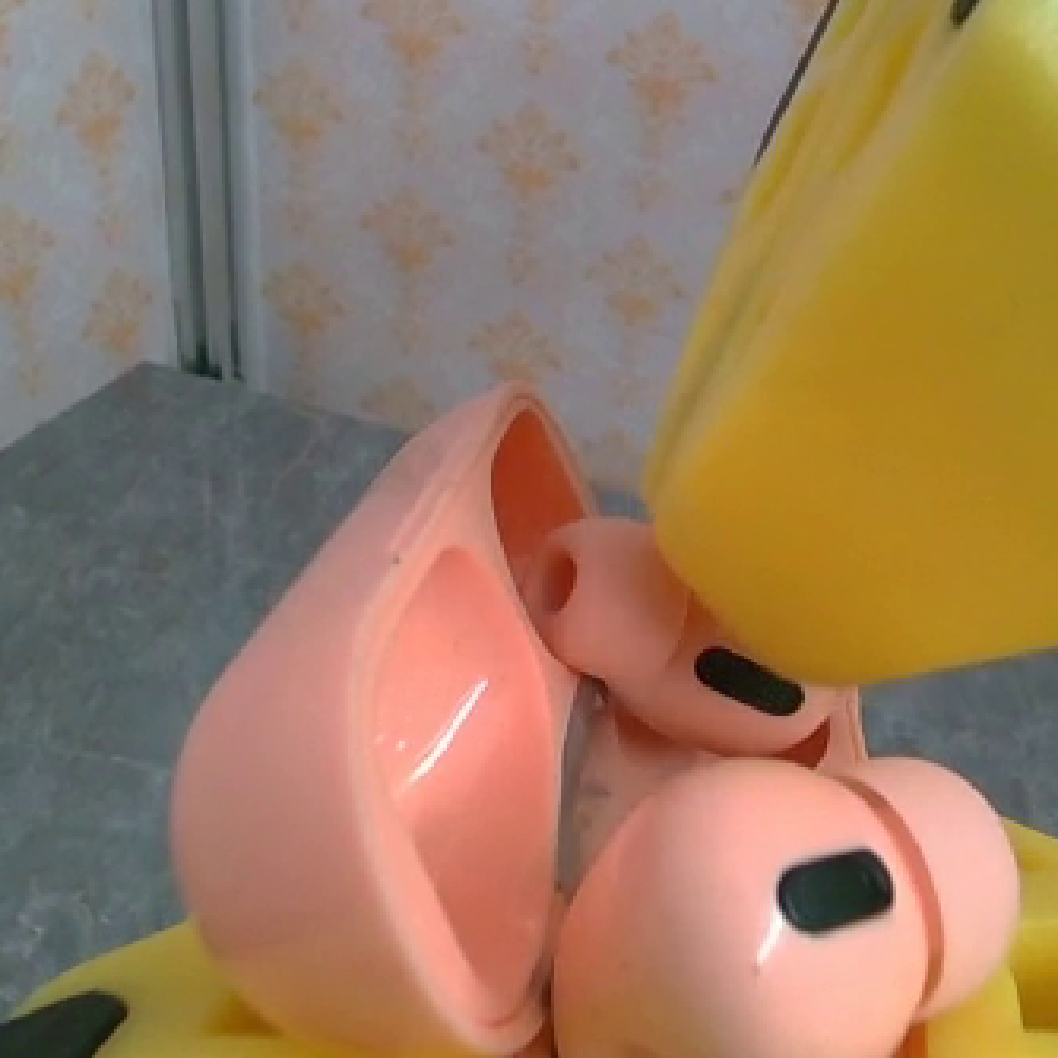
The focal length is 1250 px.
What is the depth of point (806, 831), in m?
0.061
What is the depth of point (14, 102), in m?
0.605
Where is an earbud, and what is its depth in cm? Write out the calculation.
Location: (612, 606)
Edge pixels: (545, 543), (785, 751)
Size in pixels = √((785 − 545)² + (751 − 543)²) = 318 px
Physical size ≈ 2.1 cm
Distance from the camera = focal length × physical size ÷ size in pixels = 1250 × 2.1 ÷ 318 = 8.3 cm
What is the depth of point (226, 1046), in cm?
6.3
